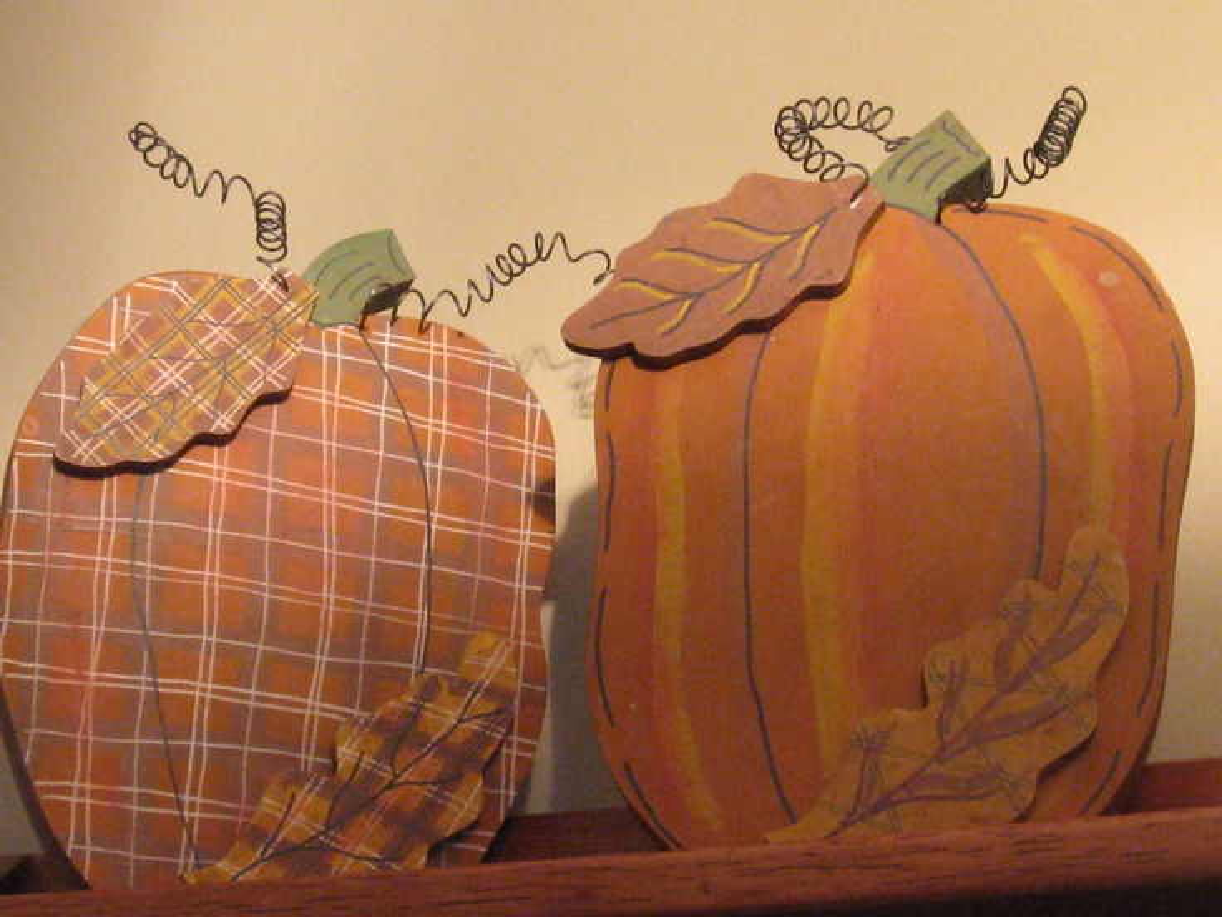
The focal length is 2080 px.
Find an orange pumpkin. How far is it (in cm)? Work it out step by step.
Position in the image: (869, 494)
Edges: (600, 733), (1138, 259)
Size in pixels = sqrt((1138 - 600)^2 + (733 - 259)^2) = 717 px
Physical size ≈ 16.8 cm
Depth = focal length * physical size / size in pixels = 2080 * 16.8 / 717 = 48.7 cm
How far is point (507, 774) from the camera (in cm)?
52.1
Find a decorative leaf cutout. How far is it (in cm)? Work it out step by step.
Position in the image: (987, 711)
Edges: (771, 838), (1126, 578)
Size in pixels = sqrt((1126 - 771)^2 + (838 - 578)^2) = 440 px
Physical size ≈ 9.8 cm
Depth = focal length * physical size / size in pixels = 2080 * 9.8 / 440 = 46.3 cm
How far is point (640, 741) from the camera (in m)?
0.487
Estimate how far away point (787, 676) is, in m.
0.483
